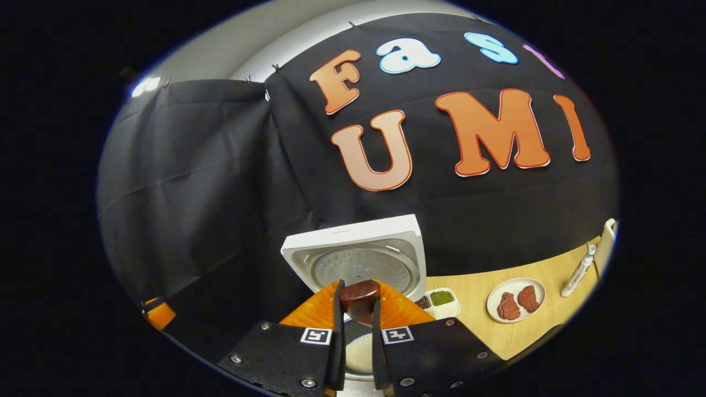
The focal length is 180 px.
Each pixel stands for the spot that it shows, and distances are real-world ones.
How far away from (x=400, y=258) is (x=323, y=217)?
0.764 m

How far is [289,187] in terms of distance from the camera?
0.932 meters

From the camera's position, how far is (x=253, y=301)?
58.4cm

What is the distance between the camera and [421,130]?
55.5 cm

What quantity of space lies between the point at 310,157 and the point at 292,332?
927 millimetres

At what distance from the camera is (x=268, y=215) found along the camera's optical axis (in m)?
0.782

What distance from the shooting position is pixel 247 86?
0.735 metres

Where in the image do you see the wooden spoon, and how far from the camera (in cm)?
(359,300), 10.1 cm

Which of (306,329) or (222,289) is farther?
(222,289)

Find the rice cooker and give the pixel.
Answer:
(364, 259)

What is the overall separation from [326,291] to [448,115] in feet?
2.117

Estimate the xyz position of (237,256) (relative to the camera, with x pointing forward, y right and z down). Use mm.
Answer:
(595, -475, 251)

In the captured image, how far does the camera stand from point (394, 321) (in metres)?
0.078

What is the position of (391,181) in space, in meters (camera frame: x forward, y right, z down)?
(0.687, 0.151, -0.096)

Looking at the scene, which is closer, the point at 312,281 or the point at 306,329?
the point at 306,329

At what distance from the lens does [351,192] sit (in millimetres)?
840

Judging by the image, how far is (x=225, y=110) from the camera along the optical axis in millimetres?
624

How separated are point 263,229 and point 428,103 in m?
0.892

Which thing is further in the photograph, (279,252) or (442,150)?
(279,252)
